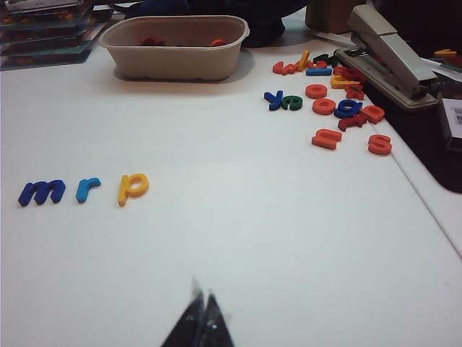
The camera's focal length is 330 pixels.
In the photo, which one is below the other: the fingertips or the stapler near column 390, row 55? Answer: The fingertips appear below the stapler near column 390, row 55 in the photo.
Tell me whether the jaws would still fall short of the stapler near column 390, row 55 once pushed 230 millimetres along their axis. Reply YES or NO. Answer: YES
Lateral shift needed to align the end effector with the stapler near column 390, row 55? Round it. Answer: Something like 17 centimetres to the right.
